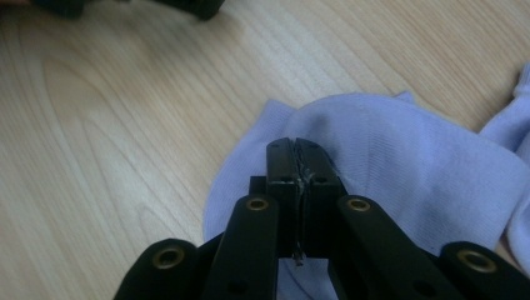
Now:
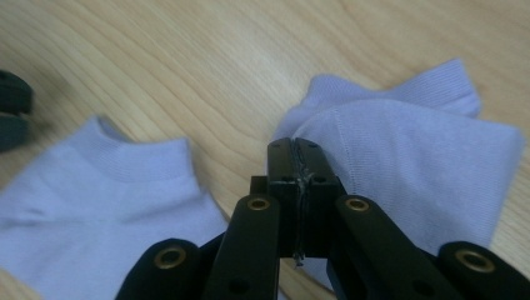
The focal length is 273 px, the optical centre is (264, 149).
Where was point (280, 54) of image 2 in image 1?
[475, 28]
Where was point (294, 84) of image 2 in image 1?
[491, 63]
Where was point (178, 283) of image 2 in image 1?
on the gripper
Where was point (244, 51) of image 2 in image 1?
[433, 19]
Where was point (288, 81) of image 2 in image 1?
[483, 60]
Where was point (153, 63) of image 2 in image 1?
[330, 15]
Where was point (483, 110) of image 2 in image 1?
out of view
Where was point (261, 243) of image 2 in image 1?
on the gripper
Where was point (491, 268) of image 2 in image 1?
on the gripper
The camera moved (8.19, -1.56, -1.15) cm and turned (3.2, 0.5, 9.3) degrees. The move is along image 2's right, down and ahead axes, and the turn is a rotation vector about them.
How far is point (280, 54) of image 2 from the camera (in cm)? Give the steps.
Same point in image 1: (475, 28)
Lens distortion: small
Corrected for the turn = (475, 28) rotated by (-3.2, -0.5, -9.3) degrees = (446, 16)
Shift in x = 446 - 280 = 166 px
Pixels from centre = 446 - 264 = 182 px
Depth = (focal length * move right - pixels from centre * move ahead) / shift = (273 * 8.19 - 182 * (-1.15)) / 166 = (2235.87 - (-209.3)) / 166 = 2445.17 / 166 = 14.7 cm
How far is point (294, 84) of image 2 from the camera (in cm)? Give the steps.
Same point in image 1: (491, 63)
Lens distortion: small
Corrected for the turn = (491, 63) rotated by (-3.2, -0.5, -9.3) degrees = (468, 46)
Shift in x = 468 - 294 = 174 px
Pixels from centre = 468 - 264 = 204 px
Depth = (focal length * move right - pixels from centre * move ahead) / shift = (273 * 8.19 - 204 * (-1.15)) / 174 = (2235.87 - (-234.6)) / 174 = 2470.47 / 174 = 14.2 cm
